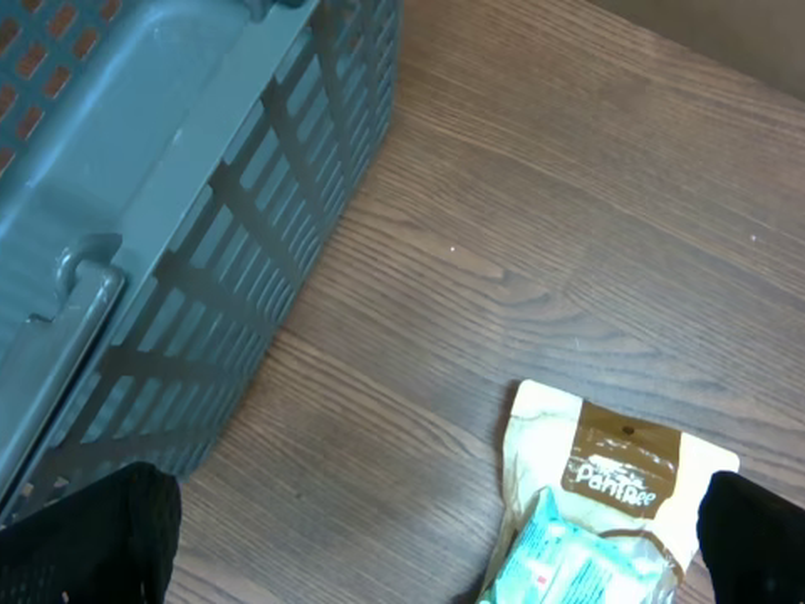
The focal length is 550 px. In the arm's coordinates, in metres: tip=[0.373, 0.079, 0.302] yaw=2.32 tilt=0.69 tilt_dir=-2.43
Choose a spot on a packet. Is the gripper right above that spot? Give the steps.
Packet: pixel (607, 472)
Going straight down, the gripper lands at: (416, 447)
Error right in the image ~ 0.123 m
Error up in the image ~ -0.013 m
Image right, in the arm's axes = (cos(yaw), sin(yaw)) = (cos(2.32), sin(2.32)) = (-0.681, 0.732)
Image up, in the arm's axes = (-sin(yaw), cos(yaw)) = (-0.732, -0.681)
Move = error right * image right + error up * image up = 0.123 * (-0.681, 0.732) + (-0.013) * (-0.732, -0.681) = (-0.074, 0.099) m
Target = tip + move = (0.373, 0.079) + (-0.074, 0.099) = (0.299, 0.178) m
Distance to move = sqrt((-0.074)**2 + 0.099**2) = 0.124 m
Lined up (within 0.02 m)? 0.124 >= 0.02, so no
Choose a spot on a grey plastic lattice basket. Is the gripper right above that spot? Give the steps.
Grey plastic lattice basket: pixel (138, 140)
Going straight down, the gripper lands at: (416, 447)
Error right in the image ~ -0.219 m
Error up in the image ~ 0.228 m
Image right, in the arm's axes = (cos(yaw), sin(yaw)) = (cos(2.32), sin(2.32)) = (-0.681, 0.732)
Image up, in the arm's axes = (-sin(yaw), cos(yaw)) = (-0.732, -0.681)
Move = error right * image right + error up * image up = -0.219 * (-0.681, 0.732) + 0.228 * (-0.732, -0.681) = (-0.018, -0.316) m
Target = tip + move = (0.373, 0.079) + (-0.018, -0.316) = (0.355, -0.237) m
Distance to move = sqrt((-0.018)**2 + (-0.316)**2) = 0.317 m
Lined up (within 0.02 m)? 0.317 >= 0.02, so no
